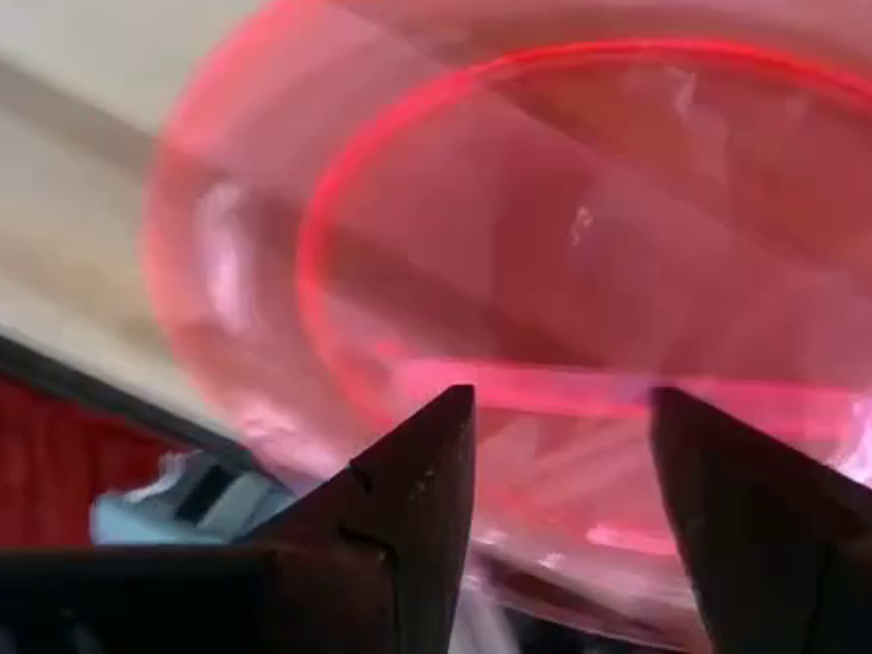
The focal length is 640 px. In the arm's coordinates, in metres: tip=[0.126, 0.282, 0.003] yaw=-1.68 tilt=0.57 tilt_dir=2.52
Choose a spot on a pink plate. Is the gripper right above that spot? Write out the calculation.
Pink plate: pixel (660, 264)
Spot straight below the gripper: (600, 333)
Error right in the picture ≈ 0.008 m
Error up in the picture ≈ 0.018 m
Picture right, in the arm's axes = (cos(yaw), sin(yaw)) = (cos(-1.68), sin(-1.68)) = (-0.109, -0.994)
Picture up, in the arm's axes = (-sin(yaw), cos(yaw)) = (0.994, -0.109)
Move = error right * picture right + error up * picture up = 0.008 * (-0.109, -0.994) + 0.018 * (0.994, -0.109) = (0.017, -0.010) m
Goal = tip + move = (0.126, 0.282) + (0.017, -0.010) = (0.143, 0.272) m
Distance to move = sqrt(0.017^2 + (-0.010)^2) = 0.01972 m
Lined up (within 0.02 m)? 0.01972 < 0.02, so yes
